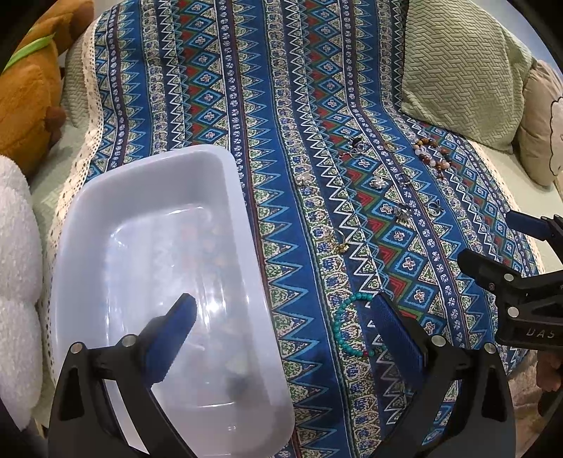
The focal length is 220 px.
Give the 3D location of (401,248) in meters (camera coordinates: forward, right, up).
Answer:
(0.209, 0.131, -0.016)

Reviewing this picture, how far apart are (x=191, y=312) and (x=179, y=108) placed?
0.326 metres

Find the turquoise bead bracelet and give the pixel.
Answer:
(339, 323)

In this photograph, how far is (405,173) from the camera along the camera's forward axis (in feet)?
0.813

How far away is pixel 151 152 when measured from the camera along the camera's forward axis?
11.02 inches

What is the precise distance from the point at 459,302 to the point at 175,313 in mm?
266

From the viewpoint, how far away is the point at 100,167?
238mm

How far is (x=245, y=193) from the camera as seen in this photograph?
0.254 metres

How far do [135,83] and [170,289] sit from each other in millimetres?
338

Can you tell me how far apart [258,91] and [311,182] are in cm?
18.7

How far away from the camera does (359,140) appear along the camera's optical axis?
26.7cm

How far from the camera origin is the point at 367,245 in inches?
8.33

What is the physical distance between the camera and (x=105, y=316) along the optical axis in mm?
169

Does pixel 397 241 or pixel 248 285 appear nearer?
pixel 248 285

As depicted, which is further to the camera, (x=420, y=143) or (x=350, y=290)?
(x=420, y=143)

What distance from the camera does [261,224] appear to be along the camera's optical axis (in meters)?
0.234

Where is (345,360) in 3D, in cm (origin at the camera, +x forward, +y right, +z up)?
(16.5, 5.8, -11.3)

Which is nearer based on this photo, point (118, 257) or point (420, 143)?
point (118, 257)

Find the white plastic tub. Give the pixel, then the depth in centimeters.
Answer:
(225,165), 19.2 centimeters
